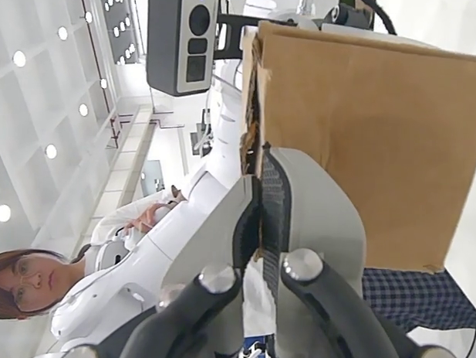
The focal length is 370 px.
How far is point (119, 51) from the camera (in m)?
6.58
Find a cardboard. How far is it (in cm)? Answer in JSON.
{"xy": [394, 117], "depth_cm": 14.7}
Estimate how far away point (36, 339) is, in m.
4.36
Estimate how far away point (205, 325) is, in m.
0.08
